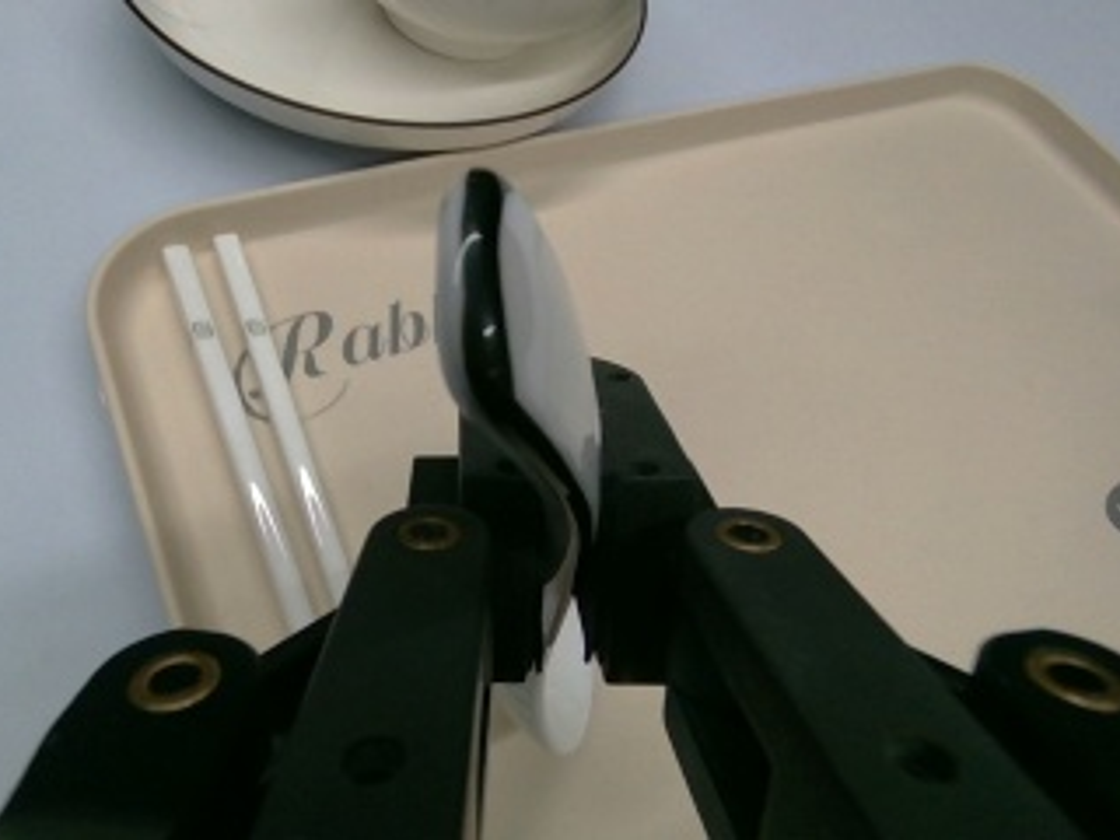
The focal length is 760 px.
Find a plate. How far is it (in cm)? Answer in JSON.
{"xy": [309, 61], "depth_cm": 25.6}
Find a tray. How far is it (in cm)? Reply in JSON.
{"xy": [911, 306], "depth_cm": 25.9}
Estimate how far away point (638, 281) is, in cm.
23.9
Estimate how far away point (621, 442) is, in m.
0.091
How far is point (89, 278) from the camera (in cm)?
18.9
